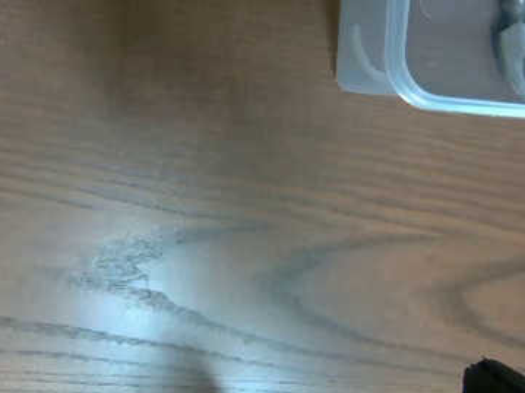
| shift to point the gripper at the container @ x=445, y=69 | Right: 12 cm, up: 3 cm. |
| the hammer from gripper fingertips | 27 cm. |
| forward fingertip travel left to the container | 20 cm. |
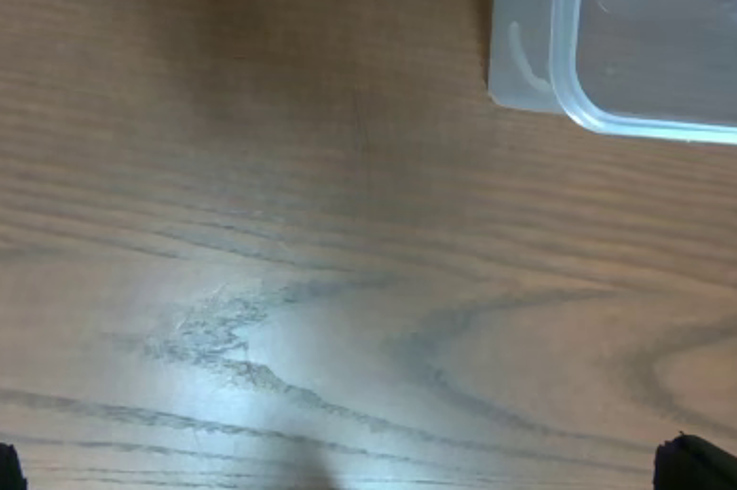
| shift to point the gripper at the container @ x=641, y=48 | Right: 12 cm, up: 3 cm. |
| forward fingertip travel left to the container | 21 cm. |
